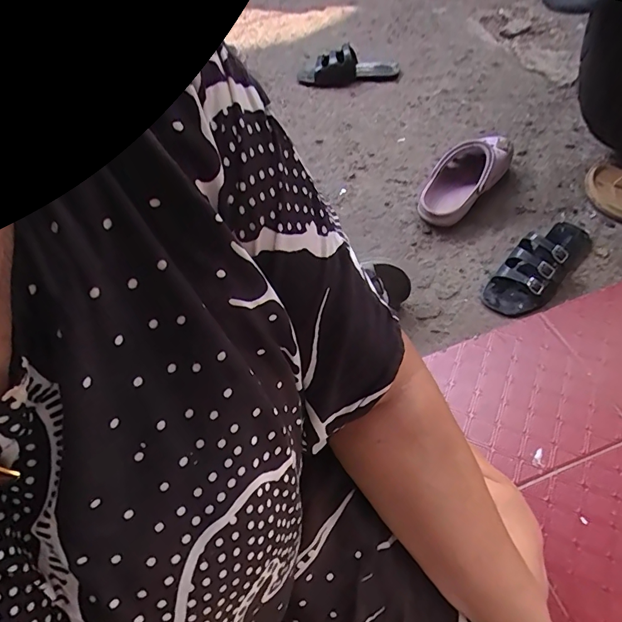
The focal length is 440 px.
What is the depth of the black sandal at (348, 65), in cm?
97.6
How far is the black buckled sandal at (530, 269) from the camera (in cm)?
70.0
